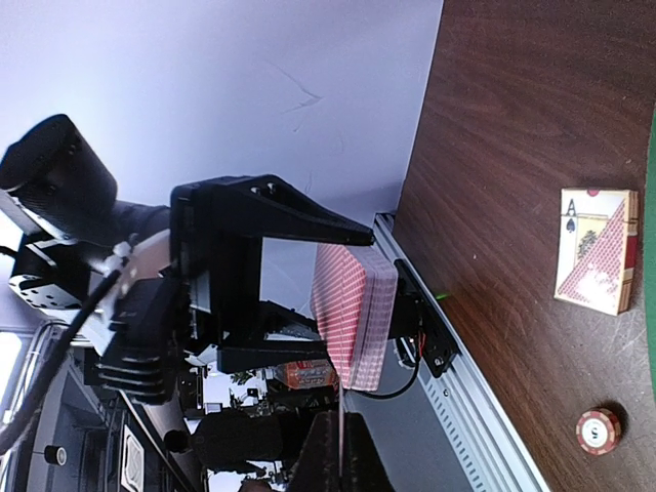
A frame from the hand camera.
Query: Which is closest to the camera between the spot at pixel column 134, row 92 and the spot at pixel column 540, row 65?
Result: The spot at pixel column 540, row 65.
Query: Which object, the spot at pixel column 191, row 203 or the spot at pixel column 358, row 103, has more distance to the camera?
Result: The spot at pixel column 358, row 103.
Query: What's the depth to the spot at pixel column 122, row 441? I need it in mm.
Result: 3413 mm.
Query: What's the camera depth reading for the spot at pixel column 620, row 185? I need it in mm.
Result: 200 mm.
Query: camera to the spot at pixel column 450, row 177 distance pls
I need it in mm.
Result: 426 mm.
Query: how far the spot at pixel column 191, row 203 from the spot at pixel column 134, row 92
I need it in mm.
Result: 397 mm.
Query: what is distance between the spot at pixel column 540, row 65 and the spot at pixel column 122, row 441
I need it in mm.
Result: 5084 mm.
